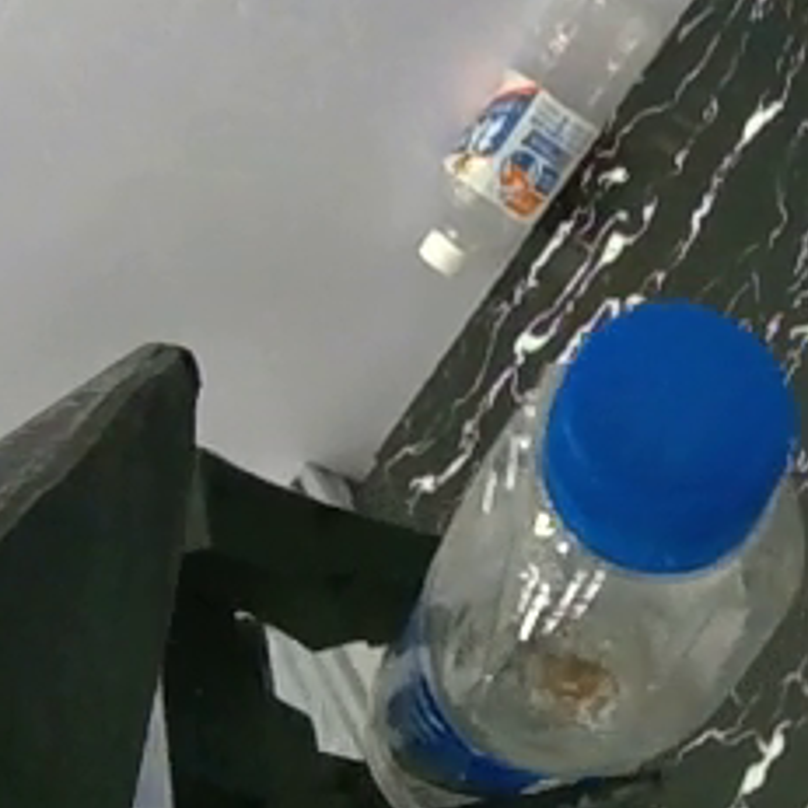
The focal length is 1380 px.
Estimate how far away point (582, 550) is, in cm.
17.6
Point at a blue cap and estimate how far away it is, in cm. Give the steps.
Position in the image: (673, 404)
Opposite edges: (605, 558), (724, 321)
Size in pixels = √((724 − 605)² + (558 − 321)²) = 265 px
Real size ≈ 3.2 cm
Distance from the camera = focal length × real size / size in pixels = 1380 × 3.2 / 265 = 16.7 cm
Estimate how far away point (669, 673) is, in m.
0.20
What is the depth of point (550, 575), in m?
0.19
